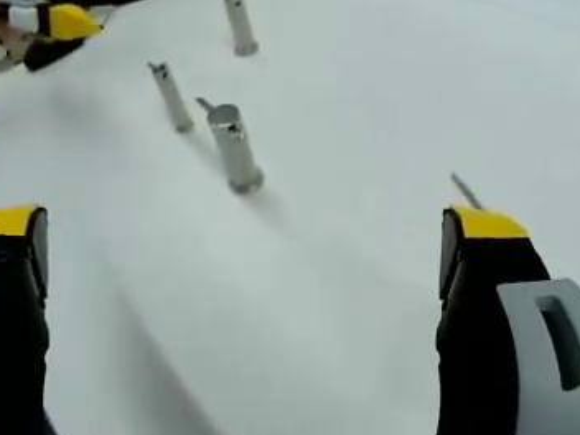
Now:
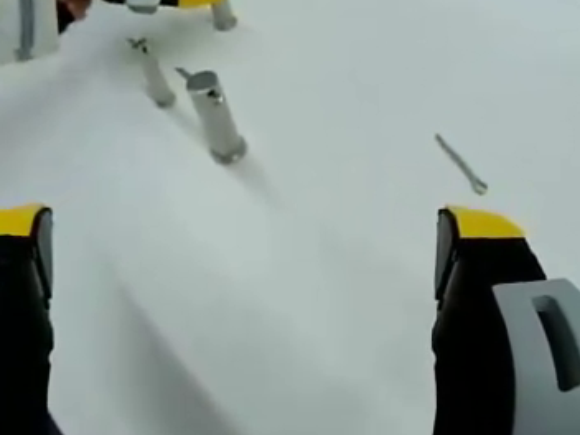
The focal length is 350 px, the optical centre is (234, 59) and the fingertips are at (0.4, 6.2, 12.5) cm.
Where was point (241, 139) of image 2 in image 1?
[258, 170]
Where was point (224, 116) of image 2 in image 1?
[244, 149]
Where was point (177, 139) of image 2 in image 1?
[193, 165]
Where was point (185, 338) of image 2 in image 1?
[182, 347]
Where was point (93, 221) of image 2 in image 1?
[98, 227]
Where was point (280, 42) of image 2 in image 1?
[300, 70]
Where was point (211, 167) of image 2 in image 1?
[228, 196]
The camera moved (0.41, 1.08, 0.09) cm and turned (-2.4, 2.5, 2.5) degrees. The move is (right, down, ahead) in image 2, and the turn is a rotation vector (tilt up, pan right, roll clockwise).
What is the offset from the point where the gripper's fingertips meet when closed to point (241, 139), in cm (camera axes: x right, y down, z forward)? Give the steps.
In image 1: (258, 170)
Lens distortion: too large to triangulate
Depth: about 23.6 cm
Right of the camera = (x - centre x) * depth / focal length = (241 - 234) * 23.6 / 350 = 0.5 cm
Down from the camera = (y - centre y) * depth / focal length = (139 - 59) * 23.6 / 350 = 5.4 cm
From the fingertips = (right, down, depth) - fingertips = (0.5, 5.4, 23.6) - (0.4, 6.2, 12.5) = (0.1, -0.8, 11.1) cm
Would closing now pinch that exact spot? no
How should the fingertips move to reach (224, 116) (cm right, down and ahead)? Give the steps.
In image 1: (244, 149)
Lens distortion: too large to triangulate
Depth: about 20.9 cm
Right of the camera = (x - centre x) * depth / focal length = (224 - 234) * 20.9 / 350 = -0.6 cm
Down from the camera = (y - centre y) * depth / focal length = (116 - 59) * 20.9 / 350 = 3.4 cm
From the fingertips = (right, down, depth) - fingertips = (-0.6, 3.4, 20.9) - (0.4, 6.2, 12.5) = (-1.0, -2.8, 8.4) cm
Would closing now pinch that exact spot? no
